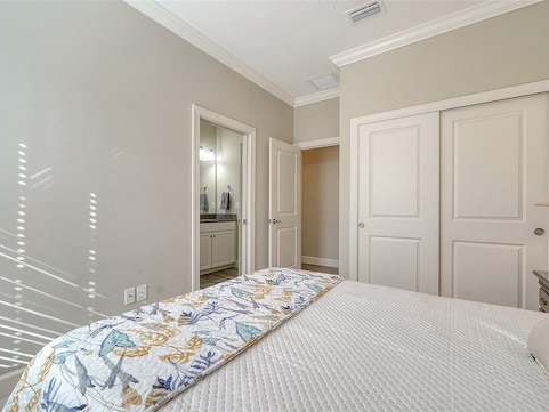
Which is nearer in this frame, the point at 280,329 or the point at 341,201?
the point at 280,329

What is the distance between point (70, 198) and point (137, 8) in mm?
1553

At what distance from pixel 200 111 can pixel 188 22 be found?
75 cm

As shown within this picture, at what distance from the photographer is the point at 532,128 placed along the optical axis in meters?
2.02

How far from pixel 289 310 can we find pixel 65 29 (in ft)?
7.23

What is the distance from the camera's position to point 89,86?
187cm

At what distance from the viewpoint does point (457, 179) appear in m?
2.30

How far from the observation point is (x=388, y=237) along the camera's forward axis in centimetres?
262

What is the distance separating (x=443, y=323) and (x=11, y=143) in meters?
2.32

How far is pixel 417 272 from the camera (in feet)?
8.10

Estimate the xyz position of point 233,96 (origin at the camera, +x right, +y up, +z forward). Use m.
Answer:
(-0.45, 1.22, 3.00)

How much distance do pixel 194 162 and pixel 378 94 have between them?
1.95m

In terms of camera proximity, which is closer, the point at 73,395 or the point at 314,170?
the point at 73,395

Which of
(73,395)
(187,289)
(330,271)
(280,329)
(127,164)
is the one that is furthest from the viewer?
(330,271)

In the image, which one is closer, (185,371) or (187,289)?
(185,371)

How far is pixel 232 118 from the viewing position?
2.98 m

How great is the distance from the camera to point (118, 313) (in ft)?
6.76

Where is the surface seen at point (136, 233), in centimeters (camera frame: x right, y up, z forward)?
(-107, -21, 213)

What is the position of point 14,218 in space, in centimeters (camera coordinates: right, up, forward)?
(-147, -7, 157)

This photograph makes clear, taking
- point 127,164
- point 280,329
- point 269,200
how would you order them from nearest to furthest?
point 280,329 < point 127,164 < point 269,200

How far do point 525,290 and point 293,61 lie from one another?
3008 millimetres

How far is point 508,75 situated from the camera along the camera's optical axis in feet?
6.85

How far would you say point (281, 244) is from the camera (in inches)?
142
